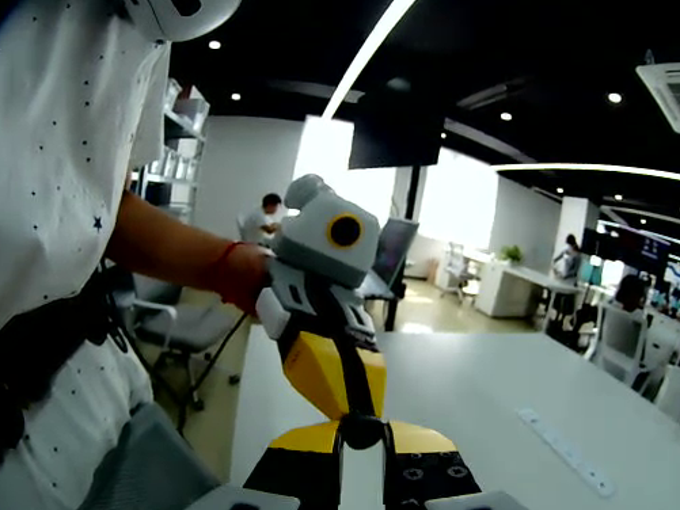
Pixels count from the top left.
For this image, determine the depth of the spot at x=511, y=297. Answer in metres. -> around 3.524 metres
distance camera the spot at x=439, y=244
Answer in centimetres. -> around 500.6 centimetres
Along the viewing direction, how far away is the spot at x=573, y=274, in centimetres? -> around 307.5 centimetres
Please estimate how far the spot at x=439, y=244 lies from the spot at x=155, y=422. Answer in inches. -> around 204.7 inches
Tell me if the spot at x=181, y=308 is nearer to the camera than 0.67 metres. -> nope
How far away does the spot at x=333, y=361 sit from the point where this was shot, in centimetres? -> around 14.2 centimetres
